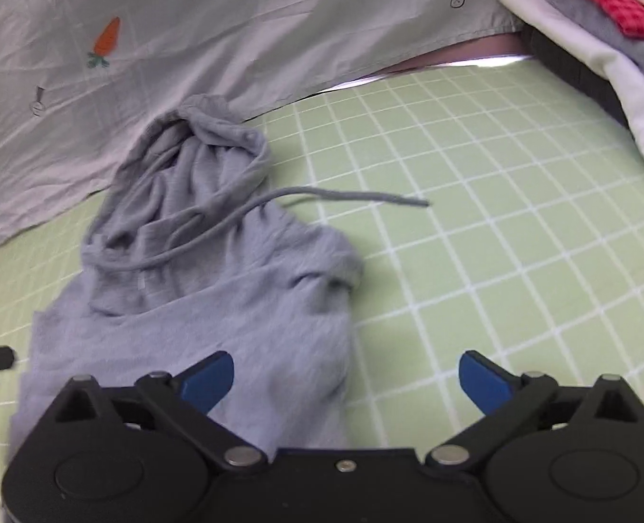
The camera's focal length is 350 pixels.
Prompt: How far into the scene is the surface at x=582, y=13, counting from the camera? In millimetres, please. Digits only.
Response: 225

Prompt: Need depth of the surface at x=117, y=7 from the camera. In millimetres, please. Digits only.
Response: 278

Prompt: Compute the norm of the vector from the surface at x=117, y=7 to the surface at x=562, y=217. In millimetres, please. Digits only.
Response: 499

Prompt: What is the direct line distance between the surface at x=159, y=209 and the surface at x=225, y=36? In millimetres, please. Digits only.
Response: 224

